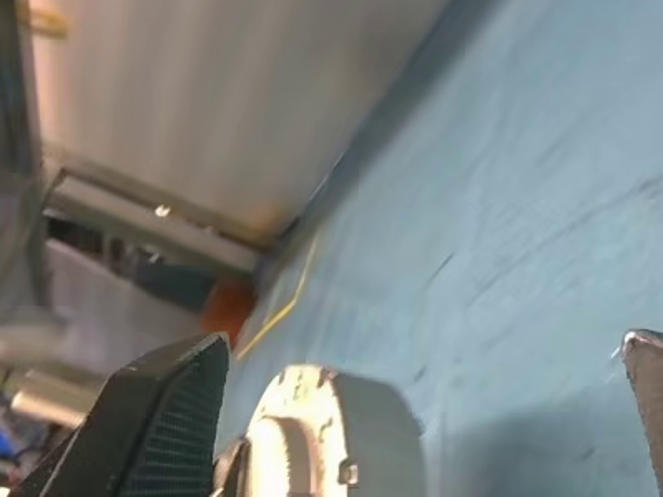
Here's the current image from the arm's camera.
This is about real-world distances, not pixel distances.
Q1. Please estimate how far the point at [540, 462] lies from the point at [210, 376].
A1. The distance from the point at [540, 462] to the point at [210, 376] is 16.8 centimeters.

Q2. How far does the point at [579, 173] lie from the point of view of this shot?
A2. The image puts the point at [579, 173] at a depth of 29.1 centimeters.

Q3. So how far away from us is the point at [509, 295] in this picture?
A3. As far as I can tell, the point at [509, 295] is 30.6 centimeters from the camera.

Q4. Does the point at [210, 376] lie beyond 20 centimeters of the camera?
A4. no

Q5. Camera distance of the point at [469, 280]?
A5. The camera's distance to the point at [469, 280] comes out to 35.4 centimeters.

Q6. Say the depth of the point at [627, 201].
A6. Seen from the camera, the point at [627, 201] lies at a depth of 24.6 centimeters.

